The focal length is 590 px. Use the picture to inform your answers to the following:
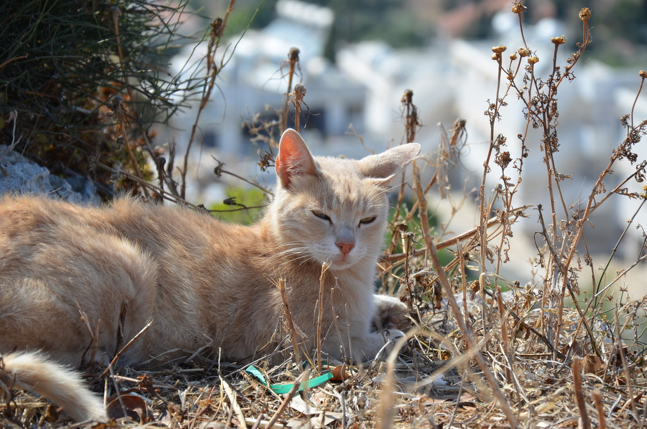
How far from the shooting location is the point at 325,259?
282cm

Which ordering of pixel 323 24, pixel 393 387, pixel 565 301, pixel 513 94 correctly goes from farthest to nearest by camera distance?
pixel 323 24, pixel 513 94, pixel 565 301, pixel 393 387

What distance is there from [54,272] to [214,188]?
9.41 meters

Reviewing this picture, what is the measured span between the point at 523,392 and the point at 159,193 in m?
2.42

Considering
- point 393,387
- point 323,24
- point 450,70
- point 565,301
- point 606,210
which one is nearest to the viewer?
point 393,387

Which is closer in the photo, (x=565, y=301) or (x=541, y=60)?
(x=565, y=301)

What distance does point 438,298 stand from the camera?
3.11 metres

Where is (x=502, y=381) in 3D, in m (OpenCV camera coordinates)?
(0.73, 0.68, 2.37)

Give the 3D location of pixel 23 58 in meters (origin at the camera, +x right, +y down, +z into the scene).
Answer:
(-1.63, -0.85, 3.18)

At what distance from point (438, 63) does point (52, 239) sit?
2461 cm

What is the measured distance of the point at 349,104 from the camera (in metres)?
27.5

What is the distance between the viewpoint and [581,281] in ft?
36.2

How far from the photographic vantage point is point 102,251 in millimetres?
2580

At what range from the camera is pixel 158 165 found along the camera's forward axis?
11.7 feet

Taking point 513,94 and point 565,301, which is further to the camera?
point 513,94

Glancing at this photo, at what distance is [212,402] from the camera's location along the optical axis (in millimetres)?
2291

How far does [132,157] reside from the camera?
3.38 meters

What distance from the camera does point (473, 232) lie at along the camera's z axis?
3.12 m

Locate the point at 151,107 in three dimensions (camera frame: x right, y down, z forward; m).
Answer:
(-1.09, -0.68, 3.71)

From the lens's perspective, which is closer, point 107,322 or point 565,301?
point 107,322

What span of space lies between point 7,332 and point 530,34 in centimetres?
1676

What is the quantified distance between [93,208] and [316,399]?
146 centimetres

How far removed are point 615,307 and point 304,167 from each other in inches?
60.9
